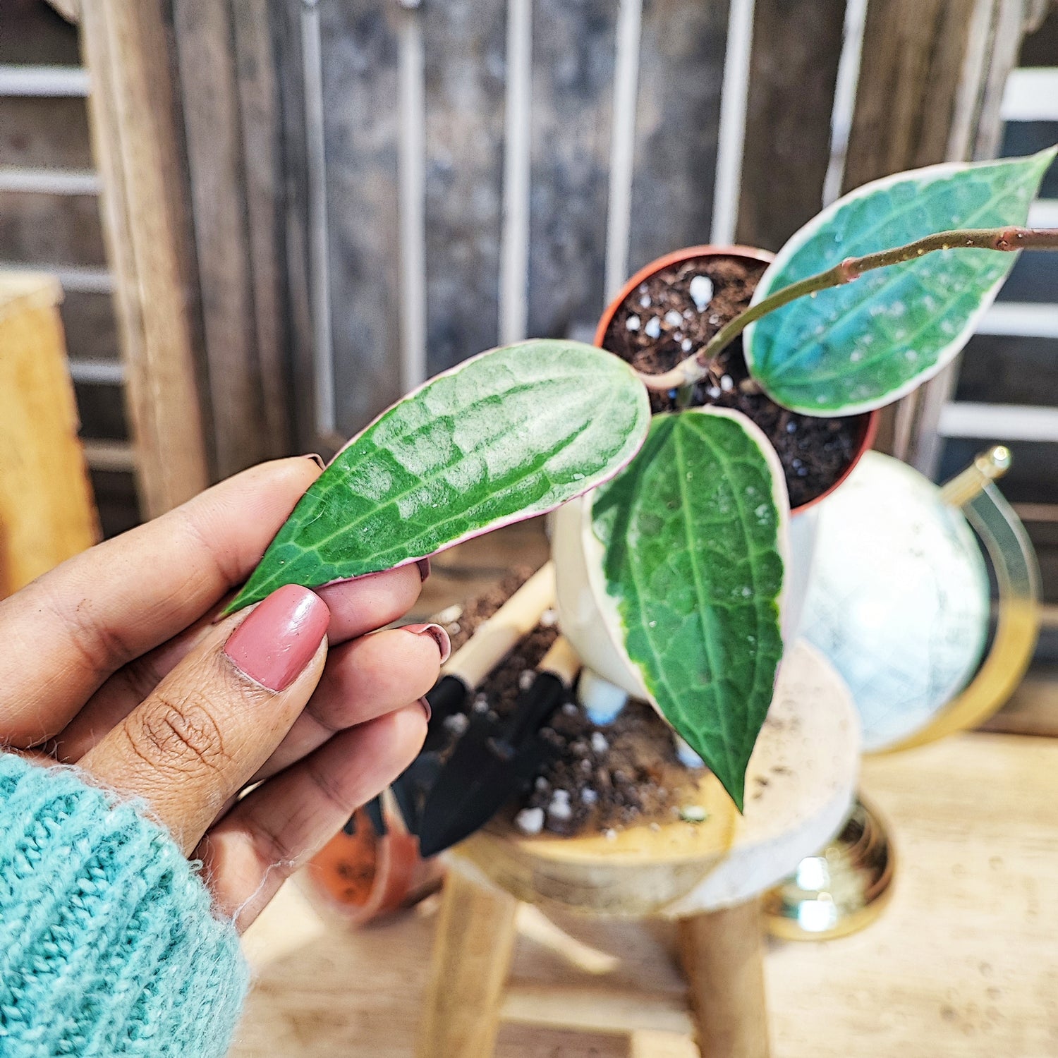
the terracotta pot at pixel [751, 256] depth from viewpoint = 42.0 centimeters
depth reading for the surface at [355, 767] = 42.6 centimeters
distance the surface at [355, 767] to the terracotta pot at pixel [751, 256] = 21.6 centimeters
